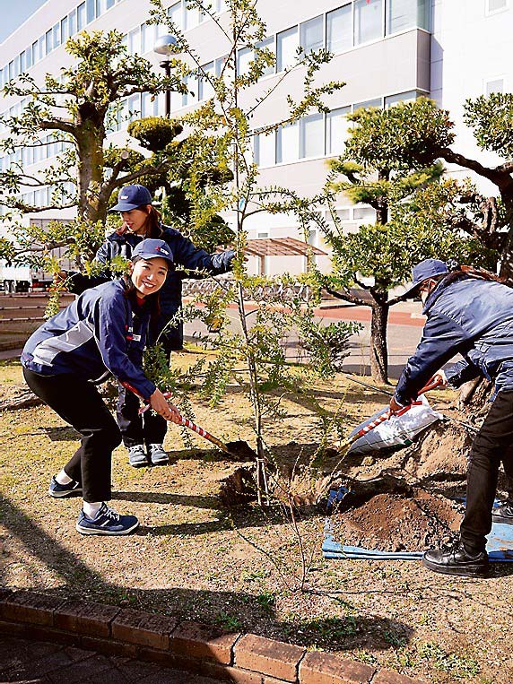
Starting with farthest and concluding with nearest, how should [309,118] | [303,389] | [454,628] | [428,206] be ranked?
[309,118] > [428,206] > [303,389] > [454,628]

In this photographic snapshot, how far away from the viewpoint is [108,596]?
3188 mm

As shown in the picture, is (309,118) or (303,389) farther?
(309,118)

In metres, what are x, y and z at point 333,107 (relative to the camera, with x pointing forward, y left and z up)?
(20.95, -2.23, 6.84)

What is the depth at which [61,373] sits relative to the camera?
3.78 meters

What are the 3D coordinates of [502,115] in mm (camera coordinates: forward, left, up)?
(6520, -2230, 2056)

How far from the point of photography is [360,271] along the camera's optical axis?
294 inches

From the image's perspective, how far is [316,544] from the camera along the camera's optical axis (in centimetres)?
369

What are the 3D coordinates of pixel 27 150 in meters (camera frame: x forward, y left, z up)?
(42.50, 13.53, 11.34)

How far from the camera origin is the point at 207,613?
3021 mm

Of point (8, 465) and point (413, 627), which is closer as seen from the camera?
point (413, 627)

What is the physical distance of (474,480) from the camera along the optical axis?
341 centimetres

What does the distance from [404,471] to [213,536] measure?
4.80 ft

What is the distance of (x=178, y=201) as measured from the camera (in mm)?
11070

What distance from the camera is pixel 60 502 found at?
442cm

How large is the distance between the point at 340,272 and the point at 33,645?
5123mm

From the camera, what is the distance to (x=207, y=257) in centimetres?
467

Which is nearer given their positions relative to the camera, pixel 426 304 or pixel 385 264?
pixel 426 304

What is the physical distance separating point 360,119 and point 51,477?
487cm

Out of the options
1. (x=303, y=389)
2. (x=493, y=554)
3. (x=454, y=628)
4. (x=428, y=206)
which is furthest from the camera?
(x=428, y=206)

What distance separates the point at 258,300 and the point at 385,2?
58.3 feet

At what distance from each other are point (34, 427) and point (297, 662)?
14.4ft

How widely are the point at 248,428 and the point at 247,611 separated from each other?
329 cm
